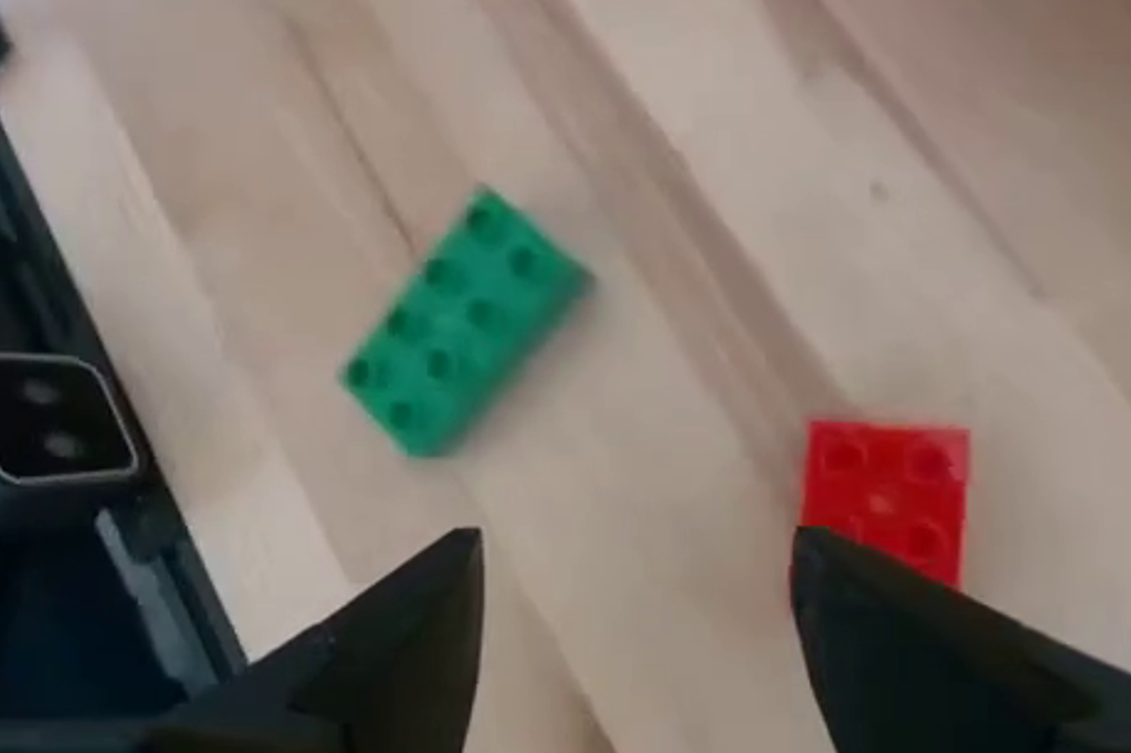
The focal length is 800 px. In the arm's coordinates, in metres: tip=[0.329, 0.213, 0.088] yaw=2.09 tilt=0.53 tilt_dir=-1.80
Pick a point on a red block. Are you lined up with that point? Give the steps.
Red block: pixel (885, 470)
Going straight down, the gripper lands at: (749, 497)
Offset right in the image ≈ 0.030 m
Offset up in the image ≈ 0.008 m
Image right, in the arm's axes = (cos(yaw), sin(yaw)) = (cos(2.09), sin(2.09)) = (-0.496, 0.868)
Image up, in the arm's axes = (-sin(yaw), cos(yaw)) = (-0.868, -0.496)
Move = offset right × image right + offset up × image up = 0.030 × (-0.496, 0.868) + 0.008 × (-0.868, -0.496) = (-0.022, 0.022) m
Goal = tip + move = (0.329, 0.213) + (-0.022, 0.022) = (0.307, 0.235) m
Distance to move = √((-0.022)² + 0.022²) = 0.031 m
Lined up (within 0.02 m)? 0.031 ≥ 0.02, so no
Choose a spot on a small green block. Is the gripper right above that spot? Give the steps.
Small green block: pixel (490, 295)
Going straight down, the gripper lands at: (749, 497)
Offset right in the image ≈ -0.061 m
Offset up in the image ≈ 0.049 m
Image right, in the arm's axes = (cos(yaw), sin(yaw)) = (cos(2.09), sin(2.09)) = (-0.496, 0.868)
Image up, in the arm's axes = (-sin(yaw), cos(yaw)) = (-0.868, -0.496)
Move = offset right × image right + offset up × image up = -0.061 × (-0.496, 0.868) + 0.049 × (-0.868, -0.496) = (-0.012, -0.077) m
Goal = tip + move = (0.329, 0.213) + (-0.012, -0.077) = (0.317, 0.136) m
Distance to move = √((-0.012)² + (-0.077)²) = 0.078 m
Lined up (within 0.02 m)? 0.078 ≥ 0.02, so no
